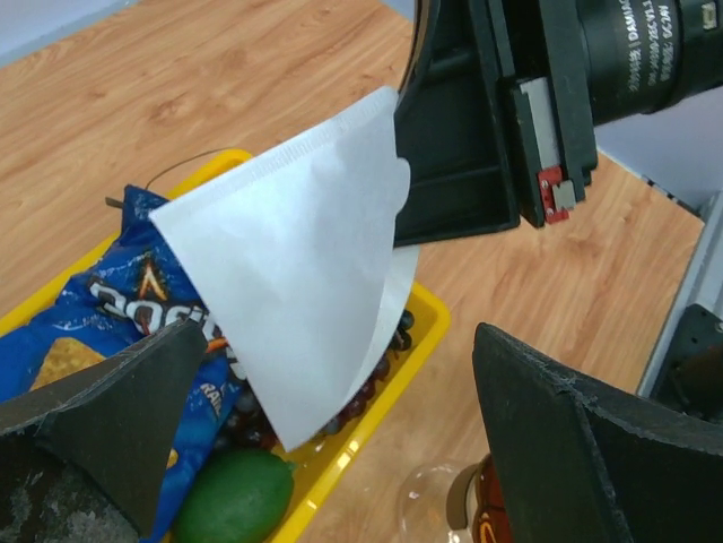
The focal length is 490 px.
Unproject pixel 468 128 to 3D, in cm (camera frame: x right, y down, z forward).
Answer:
(3.9, -5.2, 18.1)

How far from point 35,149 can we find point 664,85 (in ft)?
1.660

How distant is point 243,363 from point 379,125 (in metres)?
0.114

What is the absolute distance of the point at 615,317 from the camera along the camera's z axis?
527mm

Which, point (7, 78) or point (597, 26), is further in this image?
point (7, 78)

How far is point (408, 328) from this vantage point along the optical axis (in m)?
0.419

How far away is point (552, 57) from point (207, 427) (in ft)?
0.861

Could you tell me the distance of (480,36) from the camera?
159 mm

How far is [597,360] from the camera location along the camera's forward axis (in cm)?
49.5

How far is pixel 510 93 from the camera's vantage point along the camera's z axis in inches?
6.23

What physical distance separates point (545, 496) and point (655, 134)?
0.706 metres

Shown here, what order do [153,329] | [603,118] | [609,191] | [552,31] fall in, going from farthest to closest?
[609,191] → [153,329] → [603,118] → [552,31]

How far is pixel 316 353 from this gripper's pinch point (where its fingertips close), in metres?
0.058

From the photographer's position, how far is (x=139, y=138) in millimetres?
486

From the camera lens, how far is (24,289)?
39.0 centimetres

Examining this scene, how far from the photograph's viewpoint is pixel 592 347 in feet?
1.642

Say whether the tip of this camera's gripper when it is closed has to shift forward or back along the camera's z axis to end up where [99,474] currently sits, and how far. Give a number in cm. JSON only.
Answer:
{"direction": "back", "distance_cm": 6.2}

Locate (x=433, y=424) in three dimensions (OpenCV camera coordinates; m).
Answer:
(0.061, 0.132, 0.423)

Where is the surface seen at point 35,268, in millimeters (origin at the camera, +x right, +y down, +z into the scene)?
(-278, -2, 399)

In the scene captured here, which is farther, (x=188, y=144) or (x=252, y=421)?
(x=188, y=144)

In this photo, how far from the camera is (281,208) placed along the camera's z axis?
200mm

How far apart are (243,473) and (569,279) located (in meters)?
0.394

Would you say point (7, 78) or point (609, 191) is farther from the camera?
point (609, 191)

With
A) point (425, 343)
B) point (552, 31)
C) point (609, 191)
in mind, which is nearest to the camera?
point (552, 31)

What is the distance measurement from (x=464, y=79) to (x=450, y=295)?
1.091ft

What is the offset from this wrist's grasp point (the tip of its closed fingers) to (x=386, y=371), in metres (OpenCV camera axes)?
(0.029, 0.062, 0.244)

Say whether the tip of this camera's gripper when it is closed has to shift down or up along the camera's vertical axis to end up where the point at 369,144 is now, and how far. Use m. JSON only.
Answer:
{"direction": "up", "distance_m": 0.067}
